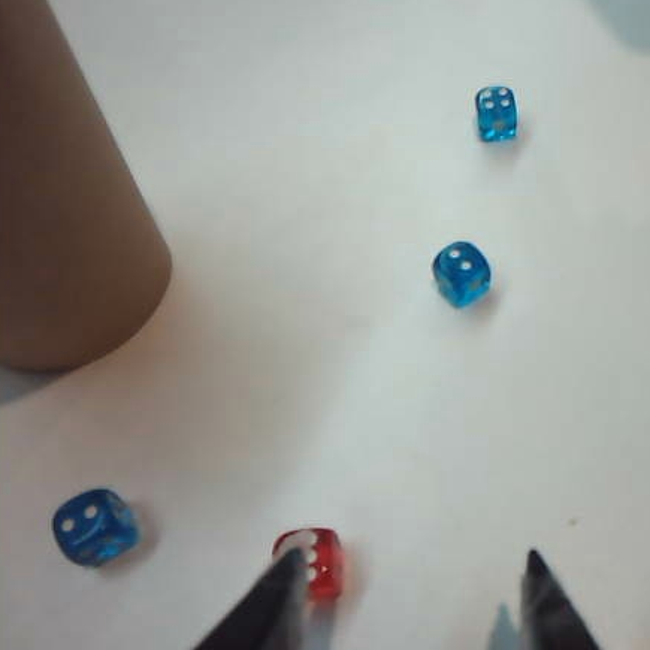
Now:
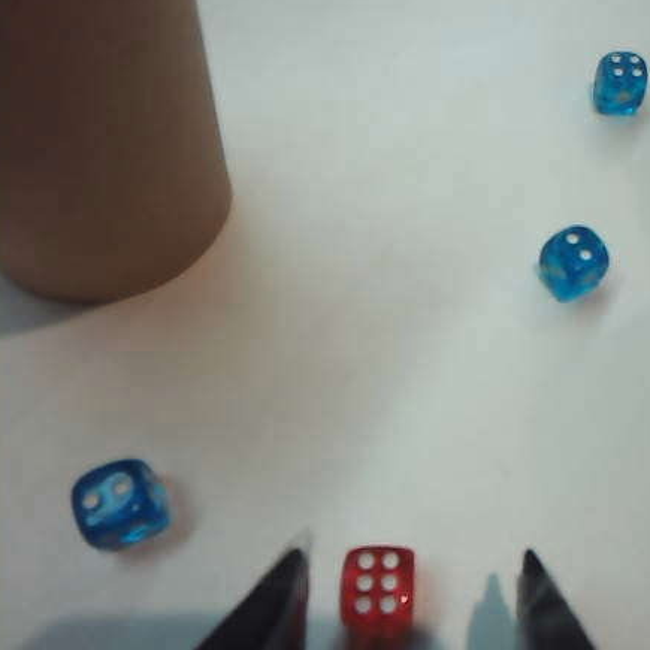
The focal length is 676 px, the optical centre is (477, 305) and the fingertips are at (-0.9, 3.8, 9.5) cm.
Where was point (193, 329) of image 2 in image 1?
[148, 378]
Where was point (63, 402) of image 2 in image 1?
[47, 453]
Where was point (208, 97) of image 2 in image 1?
[133, 188]
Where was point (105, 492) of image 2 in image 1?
[79, 517]
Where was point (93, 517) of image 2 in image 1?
[71, 539]
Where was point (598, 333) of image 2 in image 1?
[490, 332]
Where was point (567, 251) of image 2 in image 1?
[451, 265]
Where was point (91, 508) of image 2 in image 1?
[69, 531]
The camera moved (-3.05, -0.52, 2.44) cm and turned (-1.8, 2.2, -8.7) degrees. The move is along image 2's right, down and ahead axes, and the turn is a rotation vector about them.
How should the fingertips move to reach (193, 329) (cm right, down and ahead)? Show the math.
In image 1: (148, 378)
Lens distortion: small
With the camera's turn undone = (148, 378) rotated by (1.8, -2.2, 8.7) degrees = (110, 304)
Disparity in x = 110 - 193 = -83 px
Pixels from centre = 110 - 477 = -367 px
Depth = (focal length · move right - pixels from centre · move ahead) / disparity = (676 · (-3.05) - (-367) · 2.44) / (-83) = (-2061.8 - (-895.48)) / (-83) = -1166.32 / (-83) = 14.1 cm
Right of the camera = (x - centre x) · depth / focal length = (193 - 477) · 14.1 / 676 = -5.9 cm
Down from the camera = (y - centre y) · depth / focal length = (329 - 305) · 14.1 / 676 = 0.5 cm
From the fingertips = (right, down, depth) - fingertips = (-5.9, 0.5, 14.1) - (-0.9, 3.8, 9.5) = (-5.0, -3.3, 4.6) cm
Between the fingers? no
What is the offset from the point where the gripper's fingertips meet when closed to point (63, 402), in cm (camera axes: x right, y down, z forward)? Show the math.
In image 1: (47, 453)
Lens distortion: small
With the camera's turn undone = (47, 453) rotated by (1.8, -2.2, 8.7) degrees = (-4, 365)
Disparity in x = -4 - 63 = -67 px
Pixels from centre = -4 - 477 = -481 px
Depth = (focal length · move right - pixels from centre · move ahead) / disparity = (676 · (-3.05) - (-481) · 2.44) / (-67) = (-2061.8 - (-1173.64)) / (-67) = -888.16 / (-67) = 13.3 cm
Right of the camera = (x - centre x) · depth / focal length = (63 - 477) · 13.3 / 676 = -8.1 cm
Down from the camera = (y - centre y) · depth / focal length = (402 - 305) · 13.3 / 676 = 1.9 cm
From the fingertips = (right, down, depth) - fingertips = (-8.1, 1.9, 13.3) - (-0.9, 3.8, 9.5) = (-7.2, -1.9, 3.8) cm
Between the fingers? no
